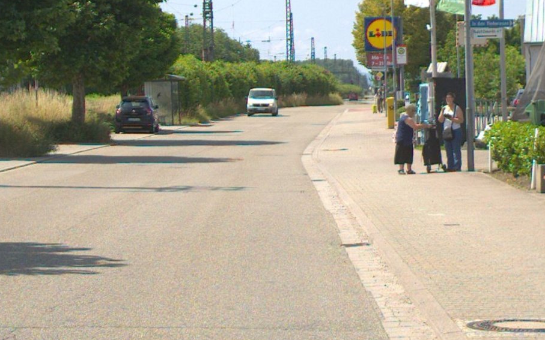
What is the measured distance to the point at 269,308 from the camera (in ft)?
49.8

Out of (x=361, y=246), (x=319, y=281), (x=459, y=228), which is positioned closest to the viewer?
(x=319, y=281)

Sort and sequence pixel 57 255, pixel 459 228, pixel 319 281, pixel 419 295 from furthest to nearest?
pixel 459 228 → pixel 57 255 → pixel 319 281 → pixel 419 295

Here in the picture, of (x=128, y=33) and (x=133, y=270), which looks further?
(x=128, y=33)

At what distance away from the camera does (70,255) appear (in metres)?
20.1

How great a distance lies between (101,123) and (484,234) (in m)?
51.2

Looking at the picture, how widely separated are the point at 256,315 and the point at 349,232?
9105 mm

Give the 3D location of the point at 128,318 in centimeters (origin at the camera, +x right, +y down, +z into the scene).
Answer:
(-101, 104, 1450)

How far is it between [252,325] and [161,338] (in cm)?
100

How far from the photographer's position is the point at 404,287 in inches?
662

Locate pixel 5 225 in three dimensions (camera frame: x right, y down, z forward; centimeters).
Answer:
(-330, 68, 2543)

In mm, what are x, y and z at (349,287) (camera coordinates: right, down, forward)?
(631, 959, 16909)

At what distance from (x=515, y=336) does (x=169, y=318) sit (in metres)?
2.70

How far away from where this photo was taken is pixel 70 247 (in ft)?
68.7

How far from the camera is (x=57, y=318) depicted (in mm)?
14505

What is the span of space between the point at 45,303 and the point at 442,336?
350 centimetres

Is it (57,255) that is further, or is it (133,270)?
(57,255)

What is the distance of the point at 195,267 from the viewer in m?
18.7

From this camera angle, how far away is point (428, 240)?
861 inches

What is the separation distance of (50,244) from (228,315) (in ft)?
24.9

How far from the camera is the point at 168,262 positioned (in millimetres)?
19370

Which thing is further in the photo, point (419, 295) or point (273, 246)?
point (273, 246)

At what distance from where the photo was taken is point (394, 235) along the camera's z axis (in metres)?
22.6
